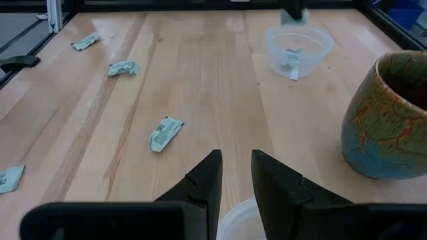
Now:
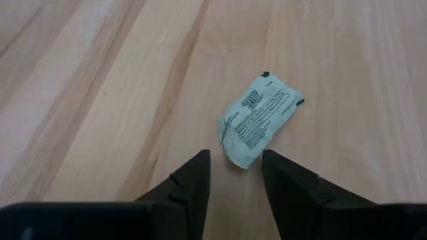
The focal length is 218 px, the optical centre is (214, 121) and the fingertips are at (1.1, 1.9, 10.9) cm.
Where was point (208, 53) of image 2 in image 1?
[141, 113]
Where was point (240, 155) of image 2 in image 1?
[157, 147]
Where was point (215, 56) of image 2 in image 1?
[144, 113]
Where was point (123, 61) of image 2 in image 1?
[103, 121]
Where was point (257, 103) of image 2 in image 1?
[163, 128]
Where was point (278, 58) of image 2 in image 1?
[173, 109]
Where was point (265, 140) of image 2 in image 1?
[167, 140]
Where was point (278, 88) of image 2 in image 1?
[171, 121]
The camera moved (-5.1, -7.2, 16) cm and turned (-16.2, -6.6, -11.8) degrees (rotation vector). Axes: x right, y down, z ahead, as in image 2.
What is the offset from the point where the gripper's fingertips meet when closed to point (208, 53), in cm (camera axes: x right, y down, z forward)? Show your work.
Same point in image 1: (141, 113)
Lens distortion: small
With the camera's turn undone = (141, 113) rotated by (16.2, 6.6, 11.8) degrees = (174, 38)
Disparity in x = 174 - 208 = -34 px
Pixels from centre = 174 - 214 = -40 px
Depth = (focal length · move right - pixels from centre · move ahead) / disparity = (218 · (-5.1) - (-40) · 16) / (-34) = (-1111.8 - (-640)) / (-34) = -471.8 / (-34) = 13.9 cm
Right of the camera = (x - centre x) · depth / focal length = (208 - 214) · 13.9 / 218 = -0.4 cm
Down from the camera = (y - centre y) · depth / focal length = (53 - 121) · 13.9 / 218 = -4.3 cm
Offset = (right, down, depth) - fingertips = (-0.4, -4.3, 13.9) - (1.1, 1.9, 10.9) = (-1.5, -6.2, 3.0) cm
Would closing now pinch that exact spot? no
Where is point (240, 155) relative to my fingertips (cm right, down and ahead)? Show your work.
Same point in image 1: (157, 147)
Lens distortion: small
With the camera's turn undone = (157, 147) rotated by (16.2, 6.6, 11.8) degrees = (185, 76)
Disparity in y = 76 - 155 = -79 px
Pixels from centre = 76 - 121 = -45 px
Depth = (focal length · move down - pixels from centre · move ahead) / disparity = (218 · (-7.2) - (-45) · 16) / (-79) = (-1569.6 - (-720)) / (-79) = -849.6 / (-79) = 10.8 cm
Right of the camera = (x - centre x) · depth / focal length = (240 - 214) · 10.8 / 218 = 1.3 cm
Down from the camera = (y - centre y) · depth / focal length = (155 - 121) · 10.8 / 218 = 1.7 cm
Offset = (right, down, depth) - fingertips = (1.3, 1.7, 10.8) - (1.1, 1.9, 10.9) = (0.2, -0.2, -0.1) cm
Would closing now pinch that exact spot? yes
